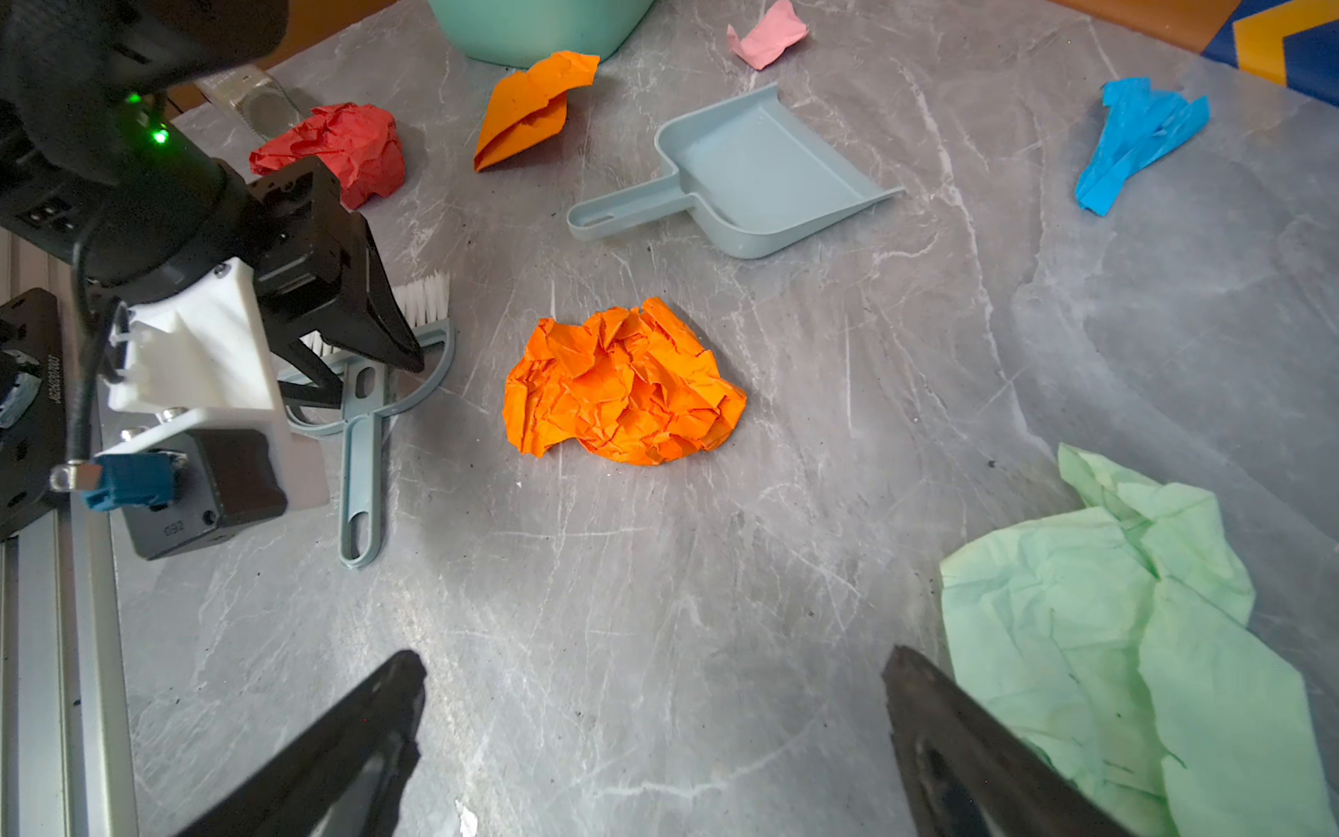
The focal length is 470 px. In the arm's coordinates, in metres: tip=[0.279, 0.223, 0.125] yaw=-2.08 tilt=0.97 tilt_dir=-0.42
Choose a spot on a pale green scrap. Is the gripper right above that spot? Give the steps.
Pale green scrap: pixel (1130, 637)
Where the gripper would land: (685, 673)
Error right in the picture ≈ 0.163 m
Error up in the picture ≈ 0.010 m
Picture right, in the arm's axes = (cos(yaw), sin(yaw)) = (cos(-2.08), sin(-2.08)) = (-0.487, -0.873)
Picture up, in the arm's axes = (-sin(yaw), cos(yaw)) = (0.873, -0.487)
Move = error right · picture right + error up · picture up = 0.163 · (-0.487, -0.873) + 0.010 · (0.873, -0.487) = (-0.071, -0.147) m
Target = tip + move = (0.279, 0.223) + (-0.071, -0.147) = (0.208, 0.076) m
Length of the move = √((-0.071)² + (-0.147)²) = 0.163 m
Lined up (within 0.02 m)? 0.163 ≥ 0.02, so no
